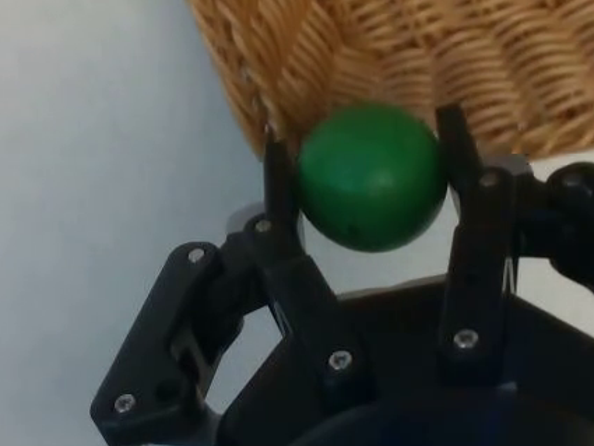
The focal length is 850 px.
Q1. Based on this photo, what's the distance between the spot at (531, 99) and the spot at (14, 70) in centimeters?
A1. The distance is about 20.6 centimeters.

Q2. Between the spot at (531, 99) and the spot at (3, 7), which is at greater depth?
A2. The spot at (3, 7) is farther.

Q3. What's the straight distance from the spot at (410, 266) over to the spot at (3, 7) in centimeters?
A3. approx 20.6 centimeters

